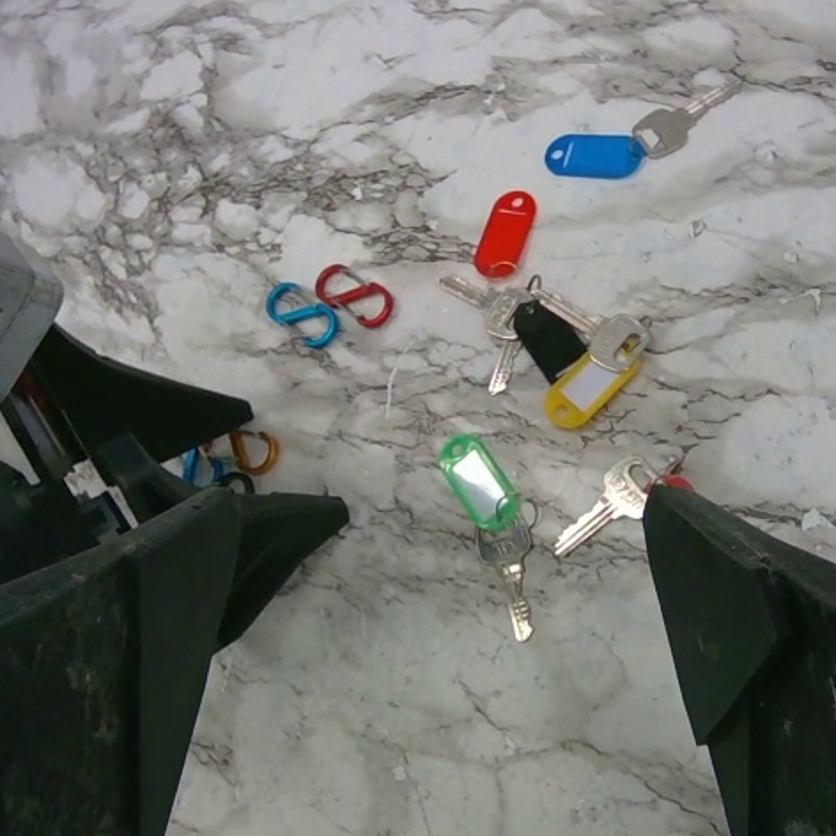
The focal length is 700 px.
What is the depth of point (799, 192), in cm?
29.3
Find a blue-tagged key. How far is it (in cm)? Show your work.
Pixel: (578, 154)
Edges: (546, 156), (643, 156)
Size in pixels = 643 - 546 = 97 px
True size ≈ 4.8 cm
Depth = focal length · true size / size in pixels = 700 · 4.8 / 97 = 34.6 cm
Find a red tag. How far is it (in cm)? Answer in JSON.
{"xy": [514, 211], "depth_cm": 33.9}
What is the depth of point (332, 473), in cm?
34.0
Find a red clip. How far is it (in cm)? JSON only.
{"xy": [365, 287], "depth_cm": 35.8}
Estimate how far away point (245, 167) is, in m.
0.42
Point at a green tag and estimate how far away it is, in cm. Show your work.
Pixel: (487, 495)
Edges: (452, 438), (507, 527)
Size in pixels = √((507 - 452)² + (527 - 438)²) = 105 px
True size ≈ 4.9 cm
Depth = focal length · true size / size in pixels = 700 · 4.9 / 105 = 32.7 cm
